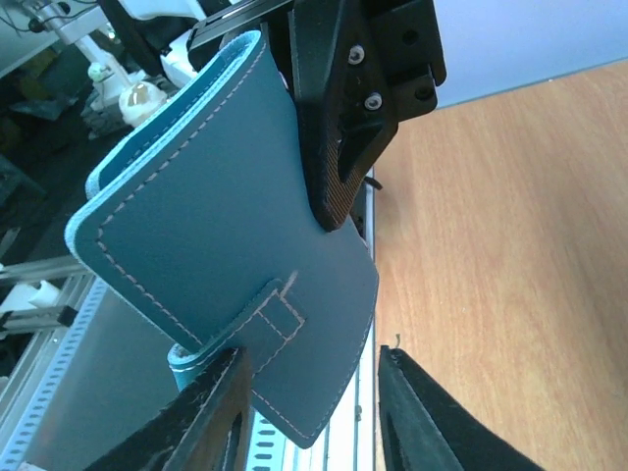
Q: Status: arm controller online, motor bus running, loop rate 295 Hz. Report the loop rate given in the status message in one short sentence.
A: The loop rate is 295 Hz.
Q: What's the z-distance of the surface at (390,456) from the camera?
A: 81 mm
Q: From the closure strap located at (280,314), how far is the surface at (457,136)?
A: 551 mm
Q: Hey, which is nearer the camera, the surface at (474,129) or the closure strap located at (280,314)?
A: The closure strap located at (280,314)
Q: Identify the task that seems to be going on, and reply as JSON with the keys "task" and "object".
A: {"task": "holding or handling an item with a gripper", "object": "teal wallet-like item"}
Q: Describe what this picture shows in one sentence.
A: A teal, stitched wallet-like item is held by a black gripper near a wood-grain surface, with two dark gripper fingers in the foreground.
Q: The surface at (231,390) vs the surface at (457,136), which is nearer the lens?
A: The surface at (231,390)
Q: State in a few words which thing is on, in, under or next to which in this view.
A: Teal wallet-like item in black gripper
